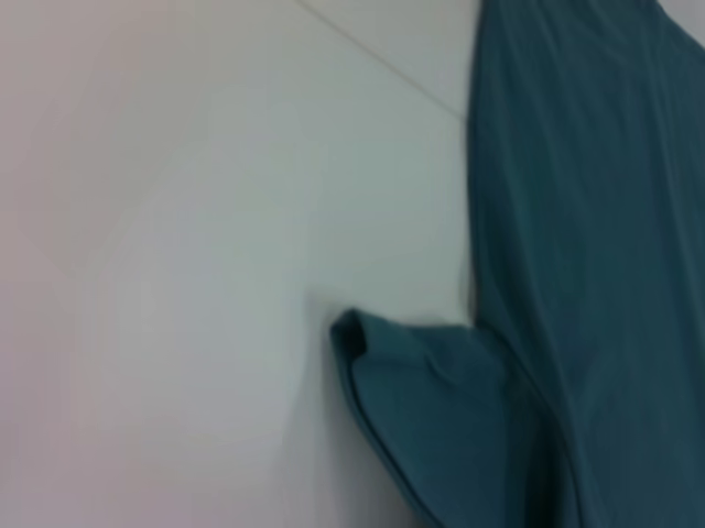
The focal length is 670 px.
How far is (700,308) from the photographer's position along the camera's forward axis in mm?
391

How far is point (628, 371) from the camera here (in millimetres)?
323

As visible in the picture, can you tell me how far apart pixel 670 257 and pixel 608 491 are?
179 millimetres

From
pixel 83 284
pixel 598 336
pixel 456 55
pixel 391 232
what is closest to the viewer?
pixel 83 284

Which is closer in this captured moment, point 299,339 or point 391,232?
point 299,339

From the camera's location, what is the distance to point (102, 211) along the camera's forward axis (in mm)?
207

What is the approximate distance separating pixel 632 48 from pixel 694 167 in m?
0.101

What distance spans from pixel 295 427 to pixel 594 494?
0.432 ft

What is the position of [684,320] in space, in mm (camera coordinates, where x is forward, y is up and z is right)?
(376, -29, 188)

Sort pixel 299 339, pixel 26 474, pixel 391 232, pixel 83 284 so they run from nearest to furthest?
pixel 26 474, pixel 83 284, pixel 299 339, pixel 391 232

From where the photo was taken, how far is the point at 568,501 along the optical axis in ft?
0.838

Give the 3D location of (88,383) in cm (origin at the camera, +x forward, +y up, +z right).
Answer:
(18.2, -3.1, -6.9)

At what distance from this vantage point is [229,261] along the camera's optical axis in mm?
225

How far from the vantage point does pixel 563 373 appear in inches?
11.43

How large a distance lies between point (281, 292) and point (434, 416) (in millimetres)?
73

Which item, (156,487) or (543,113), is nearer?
(156,487)

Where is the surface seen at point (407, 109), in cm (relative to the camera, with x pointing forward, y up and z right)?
(32.1, 7.6, 2.9)

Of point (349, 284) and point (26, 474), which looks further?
point (349, 284)

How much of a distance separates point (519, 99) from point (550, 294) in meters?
0.125

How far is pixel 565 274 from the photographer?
327mm

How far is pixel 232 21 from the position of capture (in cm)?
27.8

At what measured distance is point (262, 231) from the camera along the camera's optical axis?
0.239 metres

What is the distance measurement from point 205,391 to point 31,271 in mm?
59
